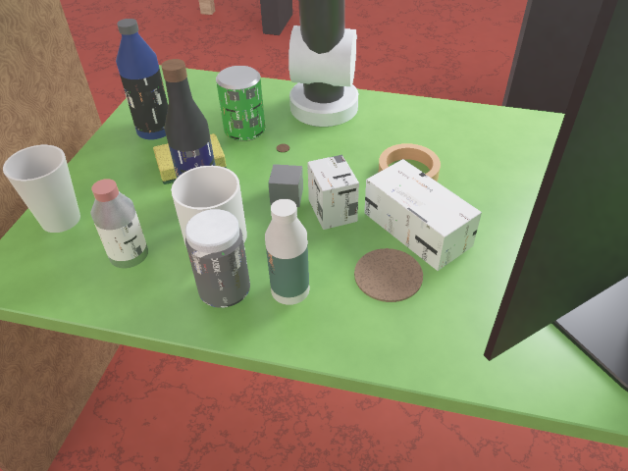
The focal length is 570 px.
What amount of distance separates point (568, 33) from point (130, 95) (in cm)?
135.0

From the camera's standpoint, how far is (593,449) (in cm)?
139.1

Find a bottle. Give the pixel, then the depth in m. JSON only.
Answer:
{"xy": [184, 122], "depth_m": 0.780}

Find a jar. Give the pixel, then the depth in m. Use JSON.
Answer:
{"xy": [218, 257], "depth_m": 0.682}

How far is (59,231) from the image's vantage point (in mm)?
860

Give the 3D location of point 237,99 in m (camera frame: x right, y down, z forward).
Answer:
(-0.125, -0.224, 0.949)

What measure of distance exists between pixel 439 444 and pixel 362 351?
84.2 cm

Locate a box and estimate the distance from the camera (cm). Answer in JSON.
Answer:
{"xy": [421, 213], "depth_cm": 77.4}

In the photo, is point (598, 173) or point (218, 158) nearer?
point (598, 173)

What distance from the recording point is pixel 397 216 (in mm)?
807

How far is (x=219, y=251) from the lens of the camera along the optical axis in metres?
0.679

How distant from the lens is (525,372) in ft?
2.217

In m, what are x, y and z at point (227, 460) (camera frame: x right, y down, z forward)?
(-0.211, 0.548, 1.401)

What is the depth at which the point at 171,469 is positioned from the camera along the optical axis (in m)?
1.390

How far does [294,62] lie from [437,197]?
362 mm

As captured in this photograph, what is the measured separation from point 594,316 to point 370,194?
13.41 inches

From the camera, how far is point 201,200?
849mm

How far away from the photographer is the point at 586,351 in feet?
2.248

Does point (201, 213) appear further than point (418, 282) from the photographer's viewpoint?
No
